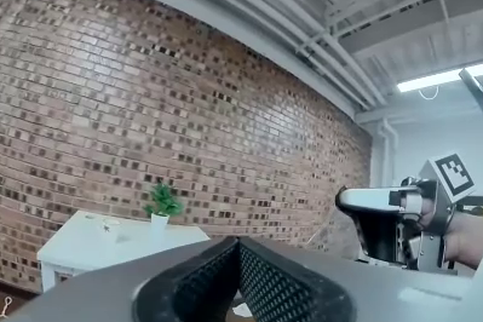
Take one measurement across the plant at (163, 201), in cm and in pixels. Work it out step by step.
Real size ≈ 19.5 cm
Edges: (151, 196), (181, 210)
Size in the image = √((181 - 151)² + (210 - 196)²) = 33 px
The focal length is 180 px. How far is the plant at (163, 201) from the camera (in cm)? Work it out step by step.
Depth = focal length × real size / size in the image = 180 × 19.5 / 33 = 106.4 cm
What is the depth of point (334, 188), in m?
2.17
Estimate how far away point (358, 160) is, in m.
2.59
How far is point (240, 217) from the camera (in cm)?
143.7
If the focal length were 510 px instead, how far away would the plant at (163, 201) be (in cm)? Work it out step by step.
Depth = focal length × real size / size in the image = 510 × 19.5 / 33 = 301.4 cm
